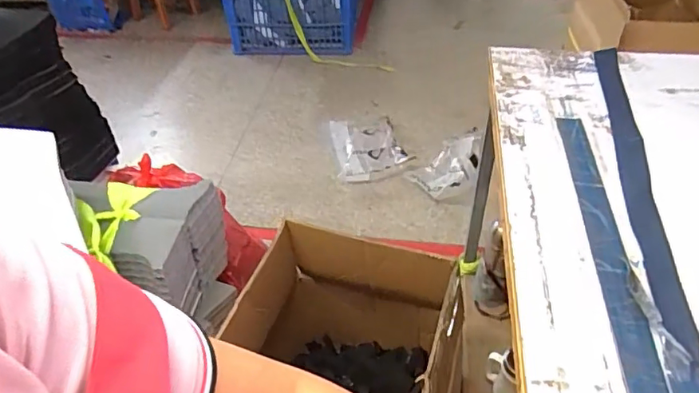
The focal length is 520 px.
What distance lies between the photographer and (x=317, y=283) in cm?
112.4

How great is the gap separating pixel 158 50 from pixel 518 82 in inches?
79.08

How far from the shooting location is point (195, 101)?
212.9 cm

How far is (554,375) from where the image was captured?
49.0 centimetres

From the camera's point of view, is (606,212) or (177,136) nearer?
(606,212)

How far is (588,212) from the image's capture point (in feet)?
2.14

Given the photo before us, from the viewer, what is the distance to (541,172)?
0.71 metres

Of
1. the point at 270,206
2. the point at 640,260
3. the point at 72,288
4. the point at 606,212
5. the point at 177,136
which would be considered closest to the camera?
the point at 72,288

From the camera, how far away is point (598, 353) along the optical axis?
0.50 metres

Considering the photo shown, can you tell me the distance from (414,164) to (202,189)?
96.7 centimetres

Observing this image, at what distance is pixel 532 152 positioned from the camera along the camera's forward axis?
29.33 inches

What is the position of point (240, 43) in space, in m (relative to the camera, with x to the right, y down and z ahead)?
(-0.509, -0.714, 2.448)

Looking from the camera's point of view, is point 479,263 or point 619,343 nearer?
point 619,343

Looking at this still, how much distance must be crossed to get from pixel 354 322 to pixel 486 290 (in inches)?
11.97

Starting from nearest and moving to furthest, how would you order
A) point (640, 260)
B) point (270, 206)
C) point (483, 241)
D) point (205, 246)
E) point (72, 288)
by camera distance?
point (72, 288) < point (640, 260) < point (205, 246) < point (483, 241) < point (270, 206)

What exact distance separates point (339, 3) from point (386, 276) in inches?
64.82

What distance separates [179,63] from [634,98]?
1966 millimetres

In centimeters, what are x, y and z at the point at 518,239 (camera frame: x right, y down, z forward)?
(20.3, 5.1, 62.9)

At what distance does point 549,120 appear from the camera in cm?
80.9

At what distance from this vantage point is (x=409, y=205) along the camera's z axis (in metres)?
1.73

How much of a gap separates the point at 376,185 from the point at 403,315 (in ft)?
2.42

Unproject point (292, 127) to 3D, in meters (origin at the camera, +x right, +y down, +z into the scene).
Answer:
(-0.217, -0.262, 1.989)

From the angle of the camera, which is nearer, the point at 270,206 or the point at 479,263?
the point at 479,263
